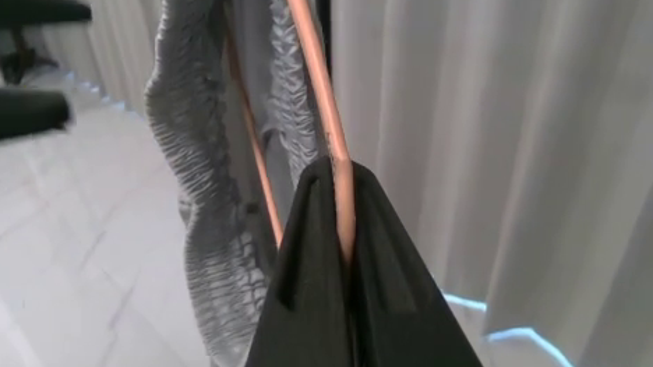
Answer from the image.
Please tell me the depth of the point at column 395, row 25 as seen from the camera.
119.1 centimeters.
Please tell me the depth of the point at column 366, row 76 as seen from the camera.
135.7 centimeters.
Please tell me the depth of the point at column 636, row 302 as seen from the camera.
106.4 centimeters.
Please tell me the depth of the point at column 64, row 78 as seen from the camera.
306.9 centimeters.
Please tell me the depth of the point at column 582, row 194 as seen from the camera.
106.4 centimeters.
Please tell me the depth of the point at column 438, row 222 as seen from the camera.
141.8 centimeters.
